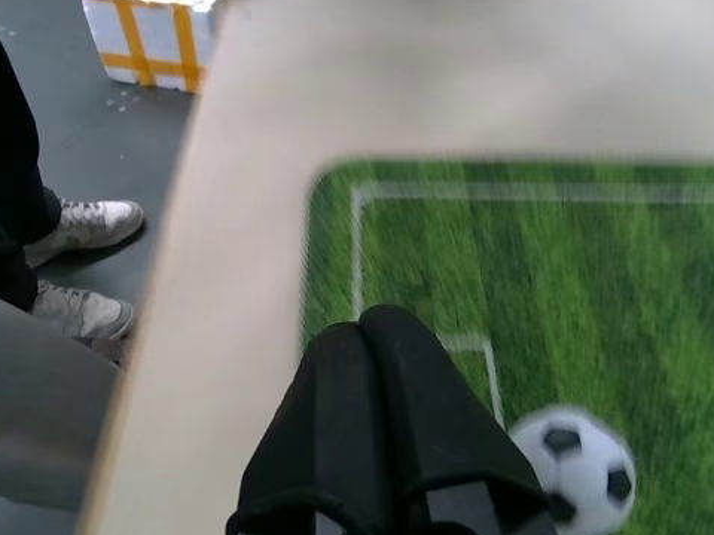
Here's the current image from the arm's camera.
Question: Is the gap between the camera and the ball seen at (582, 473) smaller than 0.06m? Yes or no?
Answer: no

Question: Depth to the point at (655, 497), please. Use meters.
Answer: 0.119

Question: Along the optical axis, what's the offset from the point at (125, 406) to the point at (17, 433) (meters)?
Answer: 0.227

